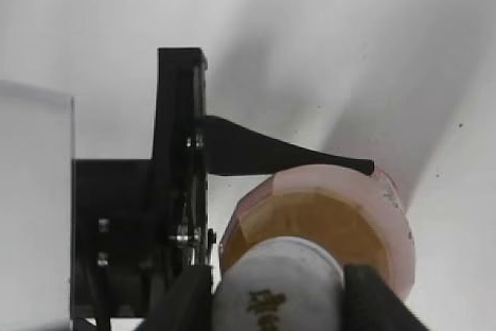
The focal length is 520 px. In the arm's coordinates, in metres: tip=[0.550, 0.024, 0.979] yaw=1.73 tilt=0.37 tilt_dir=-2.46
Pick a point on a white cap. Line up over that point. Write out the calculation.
White cap: at (278, 313)
Spot straight below the gripper: (280, 305)
Gap right in the picture ≈ 0.003 m
Gap up in the picture ≈ 0.004 m
Picture right, in the arm's axes = (cos(yaw), sin(yaw)) = (cos(1.73), sin(1.73)) = (-0.159, 0.987)
Picture up, in the arm's axes = (-sin(yaw), cos(yaw)) = (-0.987, -0.159)
Move = gap right × picture right + gap up × picture up = 0.003 × (-0.159, 0.987) + 0.004 × (-0.987, -0.159) = (-0.004, 0.002) m
Target = tip + move = (0.550, 0.024) + (-0.004, 0.002) = (0.546, 0.026) m
Length of the move = √((-0.004)² + 0.002²) = 0.004 m
Lined up before the move (within 0.02 m)? 0.004 < 0.02, so yes
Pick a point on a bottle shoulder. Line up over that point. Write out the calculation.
Bottle shoulder: at (367, 222)
Spot straight below the gripper: (280, 305)
Gap right in the picture ≈ 0.020 m
Gap up in the picture ≈ 0.015 m
Picture right, in the arm's axes = (cos(yaw), sin(yaw)) = (cos(1.73), sin(1.73)) = (-0.159, 0.987)
Picture up, in the arm's axes = (-sin(yaw), cos(yaw)) = (-0.987, -0.159)
Move = gap right × picture right + gap up × picture up = 0.020 × (-0.159, 0.987) + 0.015 × (-0.987, -0.159) = (-0.018, 0.017) m
Target = tip + move = (0.550, 0.024) + (-0.018, 0.017) = (0.532, 0.041) m
Length of the move = √((-0.018)² + 0.017²) = 0.025 m
Lined up before the move (within 0.02 m)? 0.025 ≥ 0.02, so no
